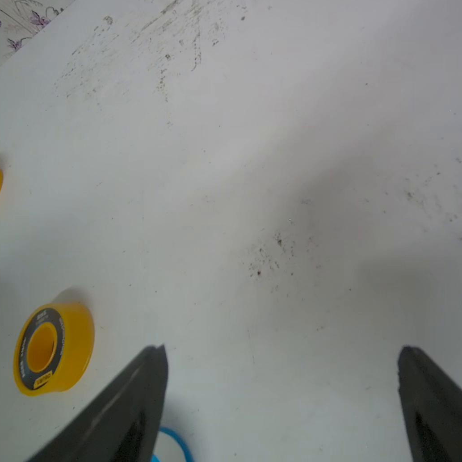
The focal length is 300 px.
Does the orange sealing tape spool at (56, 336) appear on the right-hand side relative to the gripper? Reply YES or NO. NO
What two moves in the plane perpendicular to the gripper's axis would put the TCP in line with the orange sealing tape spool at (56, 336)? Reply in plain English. The alignment correction needed for the orange sealing tape spool at (56, 336) in the tool frame is 152 millimeters to the left and 87 millimeters down.
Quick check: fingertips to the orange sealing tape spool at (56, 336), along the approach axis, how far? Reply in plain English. The forward distance from the fingertips along the tool axis to the orange sealing tape spool at (56, 336) is 80 millimeters.
